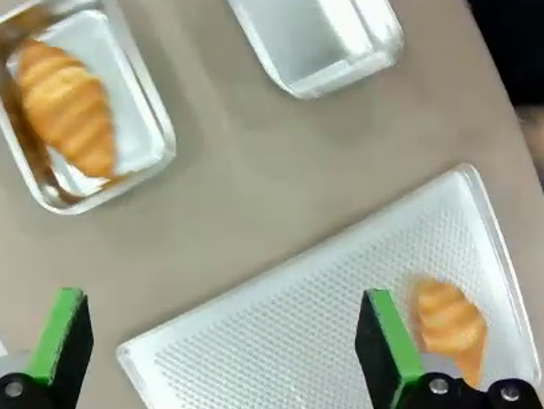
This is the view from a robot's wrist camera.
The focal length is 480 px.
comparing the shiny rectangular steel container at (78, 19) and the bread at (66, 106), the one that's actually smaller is the bread.
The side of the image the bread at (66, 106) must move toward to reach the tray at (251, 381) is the right.
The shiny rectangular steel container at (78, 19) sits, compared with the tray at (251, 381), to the left in the photo.
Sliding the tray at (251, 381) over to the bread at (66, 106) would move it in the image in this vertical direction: up.
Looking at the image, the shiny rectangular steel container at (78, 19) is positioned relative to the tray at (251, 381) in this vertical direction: up.
